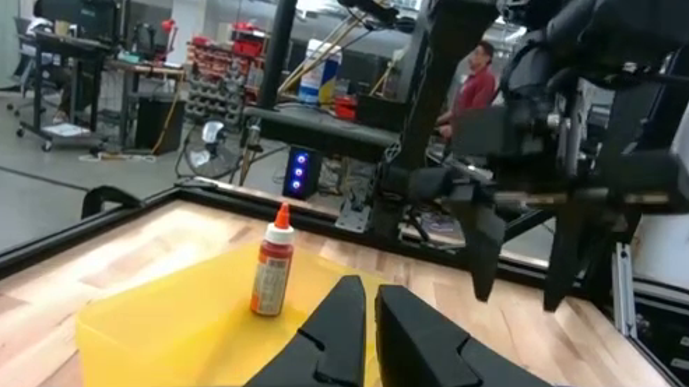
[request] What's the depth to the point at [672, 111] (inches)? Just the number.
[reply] 26.5
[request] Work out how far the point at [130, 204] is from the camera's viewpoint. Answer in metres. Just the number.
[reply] 0.788
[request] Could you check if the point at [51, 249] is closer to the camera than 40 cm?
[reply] No.
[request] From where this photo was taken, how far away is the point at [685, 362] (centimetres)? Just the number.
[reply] 87.2
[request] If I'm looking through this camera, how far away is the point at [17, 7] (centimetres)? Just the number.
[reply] 434.0
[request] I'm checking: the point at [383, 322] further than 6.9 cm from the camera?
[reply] Yes.
